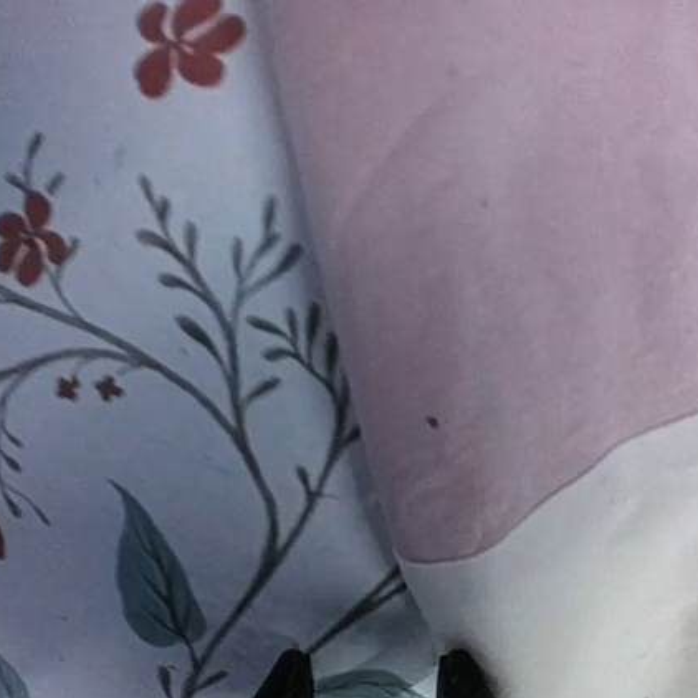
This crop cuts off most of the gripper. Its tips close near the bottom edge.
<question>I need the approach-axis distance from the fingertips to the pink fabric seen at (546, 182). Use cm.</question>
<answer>2.3 cm</answer>
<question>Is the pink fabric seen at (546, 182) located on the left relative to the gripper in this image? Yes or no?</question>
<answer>no</answer>
